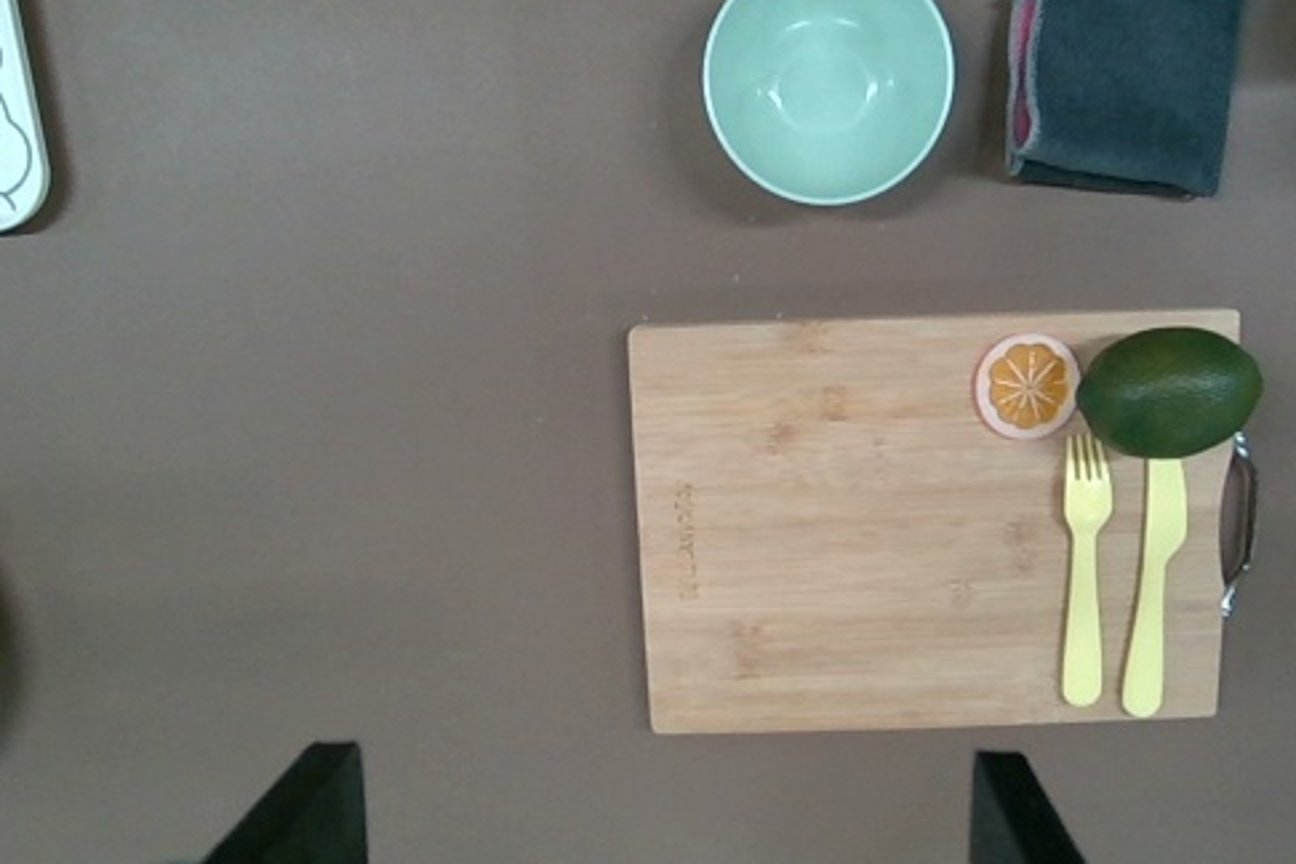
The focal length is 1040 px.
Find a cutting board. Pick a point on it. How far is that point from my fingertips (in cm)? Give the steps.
Where the fingertips would meet: at (677, 774), depth: about 16.4 cm
Cutting board: at (873, 532), depth: about 57.4 cm
Ahead = object depth - fingertip depth = 57.4 - 16.4 = 41.0 cm
Right of the fingertips: about 8.2 cm
Down from the fingertips: about 1.4 cm
Total distance = sqrt(ahead^2 + right^2 + down^2) = sqrt(41.0^2 + 8.2^2 + 1.4^2) = 41.8 cm
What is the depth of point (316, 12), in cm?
54.0
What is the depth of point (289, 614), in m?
0.602
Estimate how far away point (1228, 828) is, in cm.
61.7
